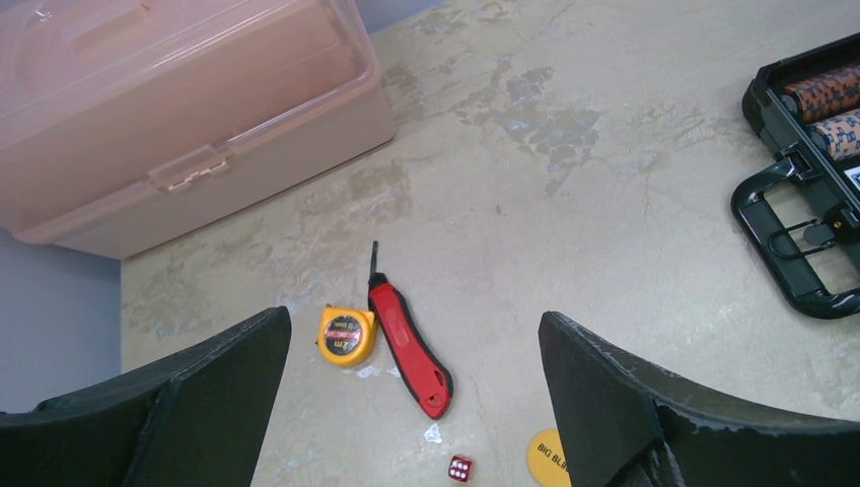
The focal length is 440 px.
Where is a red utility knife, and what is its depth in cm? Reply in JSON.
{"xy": [425, 375], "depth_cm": 40.6}
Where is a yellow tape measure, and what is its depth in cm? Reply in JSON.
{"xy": [348, 325], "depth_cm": 44.1}
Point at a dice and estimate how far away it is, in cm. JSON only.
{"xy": [460, 464], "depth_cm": 37.9}
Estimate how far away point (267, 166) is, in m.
0.482
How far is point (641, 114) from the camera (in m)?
0.476
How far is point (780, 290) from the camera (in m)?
0.382
